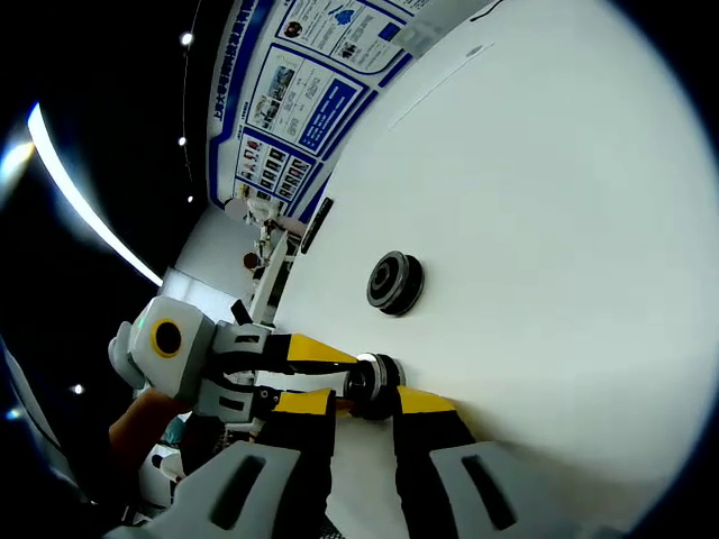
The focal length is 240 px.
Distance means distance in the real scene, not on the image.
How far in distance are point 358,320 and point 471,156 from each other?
168 millimetres

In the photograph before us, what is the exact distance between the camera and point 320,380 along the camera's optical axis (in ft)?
0.743

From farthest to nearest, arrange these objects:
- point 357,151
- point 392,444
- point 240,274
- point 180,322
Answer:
point 240,274
point 357,151
point 180,322
point 392,444

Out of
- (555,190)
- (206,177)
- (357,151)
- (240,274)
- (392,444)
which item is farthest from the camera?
(240,274)

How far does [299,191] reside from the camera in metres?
3.017

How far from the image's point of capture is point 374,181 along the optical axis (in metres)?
0.346

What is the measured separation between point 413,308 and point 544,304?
8.5cm

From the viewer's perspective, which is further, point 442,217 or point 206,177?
point 206,177

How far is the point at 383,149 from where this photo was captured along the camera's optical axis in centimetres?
38.4

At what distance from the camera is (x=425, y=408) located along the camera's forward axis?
88mm

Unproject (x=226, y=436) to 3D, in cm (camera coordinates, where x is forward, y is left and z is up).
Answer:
(58.5, 47.6, -54.5)

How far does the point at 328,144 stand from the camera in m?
2.272

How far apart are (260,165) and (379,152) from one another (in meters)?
2.941

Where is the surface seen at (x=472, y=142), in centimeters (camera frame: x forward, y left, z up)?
(16.0, -9.0, 11.4)

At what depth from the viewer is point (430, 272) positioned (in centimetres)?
15.1

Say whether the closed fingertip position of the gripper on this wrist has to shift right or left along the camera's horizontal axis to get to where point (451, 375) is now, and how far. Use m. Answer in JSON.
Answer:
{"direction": "right", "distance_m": 0.038}

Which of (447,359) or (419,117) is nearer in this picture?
(447,359)

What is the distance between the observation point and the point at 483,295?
10.7cm

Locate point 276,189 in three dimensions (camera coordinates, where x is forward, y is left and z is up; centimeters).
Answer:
(304.0, 123.2, 125.9)

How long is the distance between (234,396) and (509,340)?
165 millimetres

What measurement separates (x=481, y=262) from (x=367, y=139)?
57.3 cm

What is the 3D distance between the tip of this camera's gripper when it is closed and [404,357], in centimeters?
2.8

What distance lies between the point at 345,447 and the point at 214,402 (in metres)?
0.101

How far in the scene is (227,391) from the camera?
0.432 ft

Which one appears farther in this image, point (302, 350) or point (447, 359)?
point (302, 350)

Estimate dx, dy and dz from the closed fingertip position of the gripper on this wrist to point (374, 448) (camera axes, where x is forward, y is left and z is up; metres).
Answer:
(-0.005, -0.002, -0.044)

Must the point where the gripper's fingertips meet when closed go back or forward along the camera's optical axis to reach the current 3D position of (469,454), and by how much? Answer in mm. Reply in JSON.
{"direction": "back", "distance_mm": 70}
